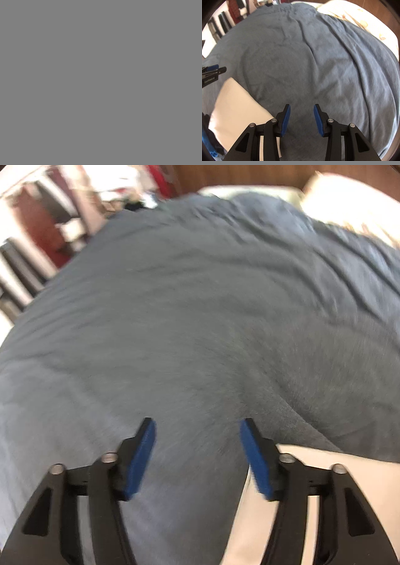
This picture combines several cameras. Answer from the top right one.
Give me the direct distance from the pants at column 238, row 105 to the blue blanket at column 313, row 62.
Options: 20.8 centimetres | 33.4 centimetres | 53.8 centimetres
20.8 centimetres

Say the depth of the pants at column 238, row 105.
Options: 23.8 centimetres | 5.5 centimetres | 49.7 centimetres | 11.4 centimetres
11.4 centimetres

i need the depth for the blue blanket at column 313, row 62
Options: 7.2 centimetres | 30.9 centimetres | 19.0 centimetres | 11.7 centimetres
19.0 centimetres

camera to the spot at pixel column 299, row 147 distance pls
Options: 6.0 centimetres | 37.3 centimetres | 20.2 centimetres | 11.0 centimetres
11.0 centimetres

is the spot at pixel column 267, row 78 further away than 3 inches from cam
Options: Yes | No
Yes

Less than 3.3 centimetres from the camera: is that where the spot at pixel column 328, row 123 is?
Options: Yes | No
No

